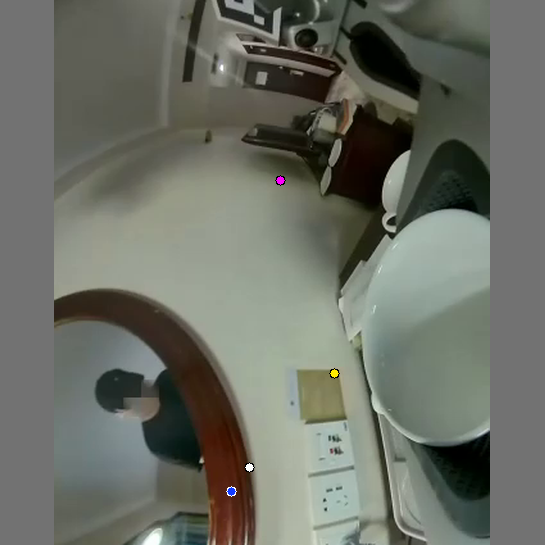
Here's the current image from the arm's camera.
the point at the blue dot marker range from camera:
169 millimeters
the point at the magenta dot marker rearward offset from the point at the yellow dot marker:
779 millimeters
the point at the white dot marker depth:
213 millimeters
